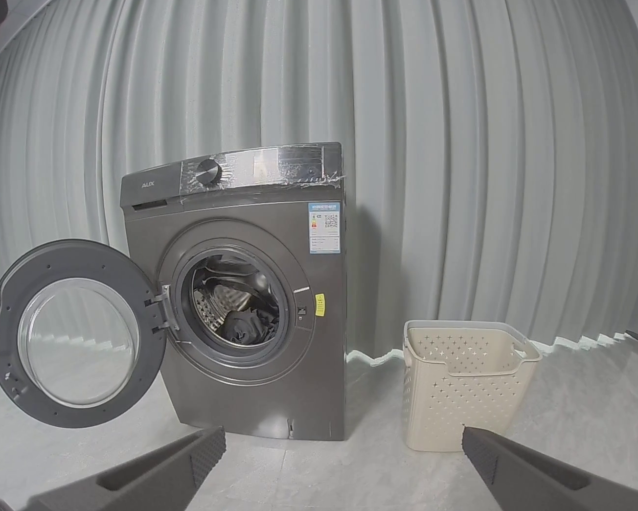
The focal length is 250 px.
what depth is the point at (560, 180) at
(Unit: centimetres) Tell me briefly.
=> The camera is 93.4 cm from the point at (560, 180).
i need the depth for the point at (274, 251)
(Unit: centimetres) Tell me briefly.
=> 59.1 cm.
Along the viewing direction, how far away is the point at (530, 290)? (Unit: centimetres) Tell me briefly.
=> Depth: 103.7 cm.
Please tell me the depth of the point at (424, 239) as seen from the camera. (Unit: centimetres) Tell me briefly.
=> Around 108.6 cm.
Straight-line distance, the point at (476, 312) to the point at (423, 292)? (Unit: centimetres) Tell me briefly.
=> It's about 30.5 cm.
